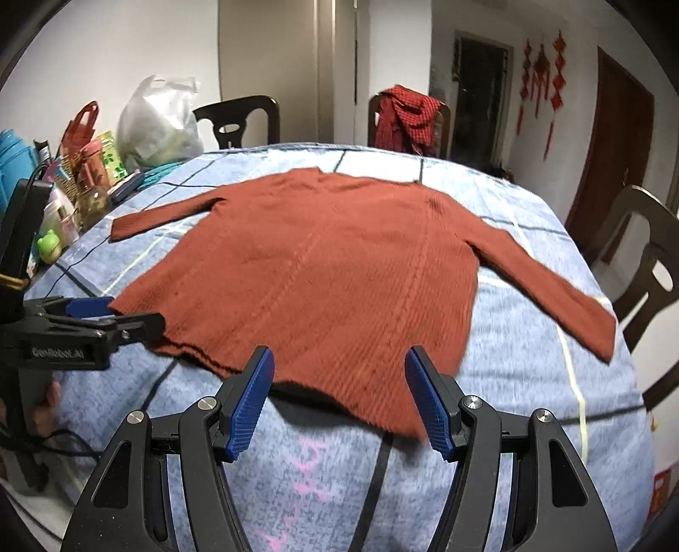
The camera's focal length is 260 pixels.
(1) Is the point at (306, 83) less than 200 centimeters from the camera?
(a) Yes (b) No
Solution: a
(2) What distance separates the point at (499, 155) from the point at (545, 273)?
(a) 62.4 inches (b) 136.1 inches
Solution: b
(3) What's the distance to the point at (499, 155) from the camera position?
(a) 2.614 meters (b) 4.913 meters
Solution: a
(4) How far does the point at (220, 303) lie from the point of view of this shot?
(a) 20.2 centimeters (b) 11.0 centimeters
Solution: a
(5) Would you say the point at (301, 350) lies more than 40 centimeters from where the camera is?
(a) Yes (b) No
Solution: b
